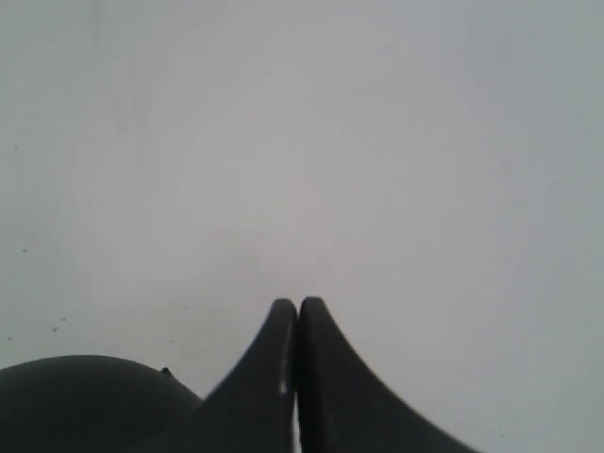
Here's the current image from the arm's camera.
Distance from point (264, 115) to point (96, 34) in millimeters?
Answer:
256 mm
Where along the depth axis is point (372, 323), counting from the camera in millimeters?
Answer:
638 mm
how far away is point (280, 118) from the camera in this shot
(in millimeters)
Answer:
615 mm
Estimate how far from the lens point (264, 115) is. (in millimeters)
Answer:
618 mm
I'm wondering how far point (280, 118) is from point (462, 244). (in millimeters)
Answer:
289 mm
